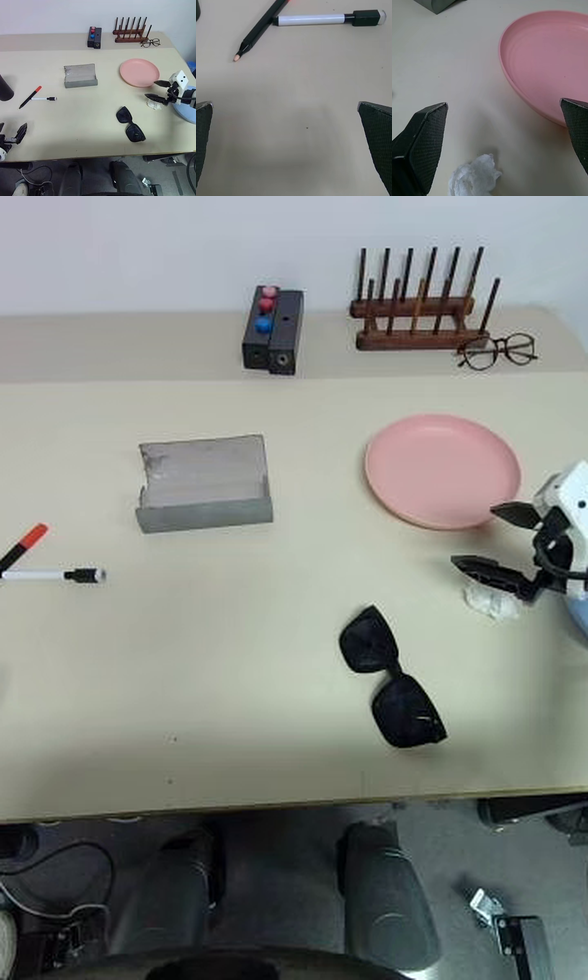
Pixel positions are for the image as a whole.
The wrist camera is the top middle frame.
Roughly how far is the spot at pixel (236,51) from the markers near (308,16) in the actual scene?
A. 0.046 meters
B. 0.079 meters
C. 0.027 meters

B. 0.079 meters

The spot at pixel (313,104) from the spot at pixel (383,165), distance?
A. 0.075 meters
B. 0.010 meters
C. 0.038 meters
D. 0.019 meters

A. 0.075 meters

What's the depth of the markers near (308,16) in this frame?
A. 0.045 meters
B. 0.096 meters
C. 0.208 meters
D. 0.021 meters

C. 0.208 meters

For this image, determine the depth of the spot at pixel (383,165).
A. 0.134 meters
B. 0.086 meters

B. 0.086 meters

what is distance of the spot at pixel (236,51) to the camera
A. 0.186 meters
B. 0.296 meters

A. 0.186 meters

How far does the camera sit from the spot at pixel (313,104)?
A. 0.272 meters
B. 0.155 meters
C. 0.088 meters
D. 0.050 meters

B. 0.155 meters

